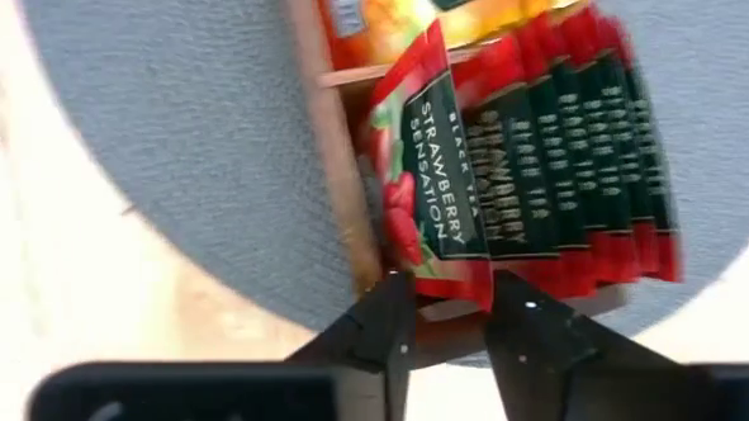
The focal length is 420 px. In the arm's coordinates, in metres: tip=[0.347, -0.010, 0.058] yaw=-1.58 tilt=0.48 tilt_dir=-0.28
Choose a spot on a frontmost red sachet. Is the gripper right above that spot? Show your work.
Frontmost red sachet: at (431, 179)
Going straight down, the gripper lands at: (449, 277)
Offset right in the image: about -0.007 m
Offset up in the image: about 0.023 m
Image right, in the arm's axes = (cos(yaw), sin(yaw)) = (cos(-1.58), sin(-1.58)) = (-0.009, -1.000)
Image up, in the arm's axes = (-sin(yaw), cos(yaw)) = (1.000, -0.009)
Move = offset right * image right + offset up * image up = -0.007 * (-0.009, -1.000) + 0.023 * (1.000, -0.009) = (0.023, 0.007) m
Target = tip + move = (0.347, -0.010) + (0.023, 0.007) = (0.370, -0.003) m
Length of the move = sqrt(0.023^2 + 0.007^2) = 0.024 m
Lined up (within 0.02 m)? 0.024 >= 0.02, so no
